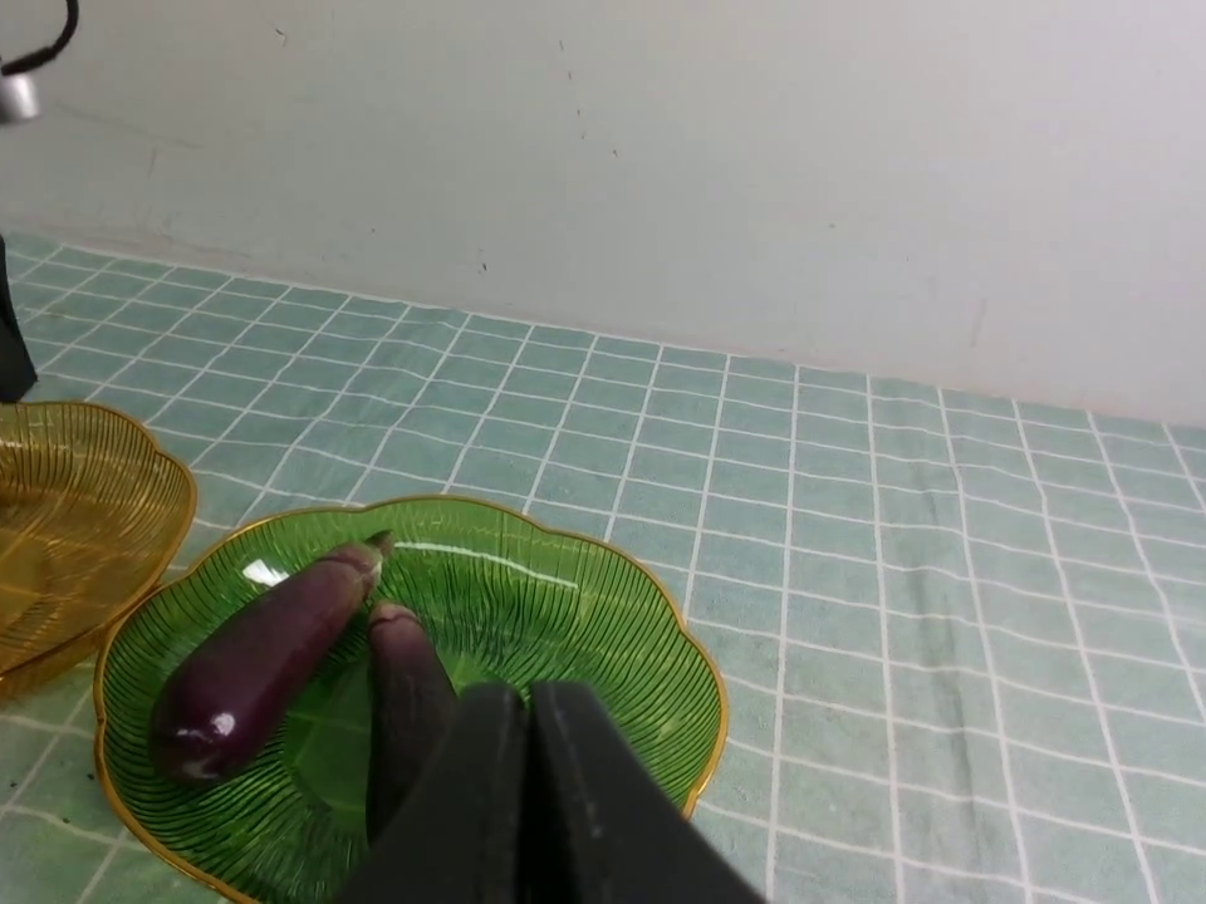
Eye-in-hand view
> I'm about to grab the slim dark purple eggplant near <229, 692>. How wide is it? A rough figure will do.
Approx. 4 centimeters
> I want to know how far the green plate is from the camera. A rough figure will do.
Approx. 54 centimeters
